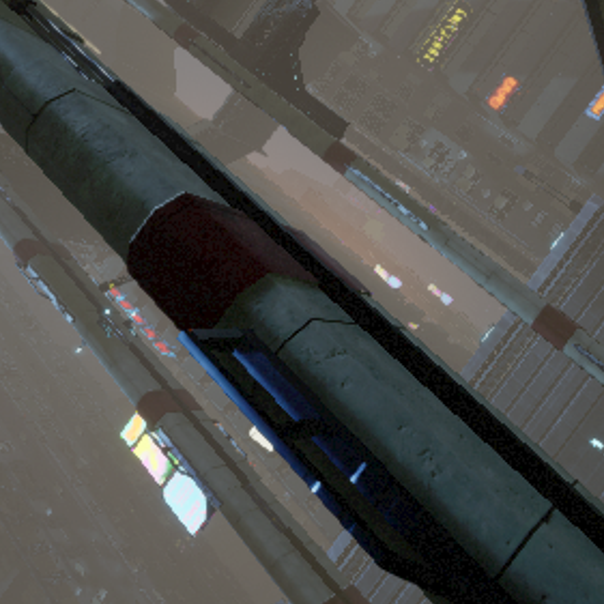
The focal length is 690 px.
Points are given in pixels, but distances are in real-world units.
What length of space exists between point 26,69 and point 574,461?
29.3 metres

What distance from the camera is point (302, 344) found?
16.6ft

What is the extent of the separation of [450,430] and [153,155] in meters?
3.54

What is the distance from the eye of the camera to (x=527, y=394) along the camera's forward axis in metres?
31.5

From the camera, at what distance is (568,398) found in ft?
100

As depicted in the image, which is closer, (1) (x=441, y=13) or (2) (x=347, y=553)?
(2) (x=347, y=553)

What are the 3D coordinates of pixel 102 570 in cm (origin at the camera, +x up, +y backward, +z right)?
(-1971, -6122, -1452)

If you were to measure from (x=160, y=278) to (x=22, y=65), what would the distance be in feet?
9.49

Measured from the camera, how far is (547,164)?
43828 millimetres

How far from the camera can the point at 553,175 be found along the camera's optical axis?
43428mm

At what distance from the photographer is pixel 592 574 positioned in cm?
429

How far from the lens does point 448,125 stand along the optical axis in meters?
47.5

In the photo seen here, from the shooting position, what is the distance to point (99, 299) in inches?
1155

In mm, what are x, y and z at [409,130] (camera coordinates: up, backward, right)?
(12340, -47434, 7720)

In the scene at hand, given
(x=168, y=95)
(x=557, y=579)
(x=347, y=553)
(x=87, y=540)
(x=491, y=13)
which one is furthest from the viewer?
(x=168, y=95)

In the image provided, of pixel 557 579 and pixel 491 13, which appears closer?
pixel 557 579

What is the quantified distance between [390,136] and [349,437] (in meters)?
45.7

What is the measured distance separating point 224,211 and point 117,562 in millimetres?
59330

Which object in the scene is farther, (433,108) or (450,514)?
(433,108)

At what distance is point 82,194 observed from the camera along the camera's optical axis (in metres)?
6.24

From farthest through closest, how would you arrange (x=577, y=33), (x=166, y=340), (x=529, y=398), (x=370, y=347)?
1. (x=166, y=340)
2. (x=577, y=33)
3. (x=529, y=398)
4. (x=370, y=347)

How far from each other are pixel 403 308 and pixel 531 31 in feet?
86.1

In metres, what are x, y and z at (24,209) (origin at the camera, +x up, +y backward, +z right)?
(4.35, -32.24, -11.82)
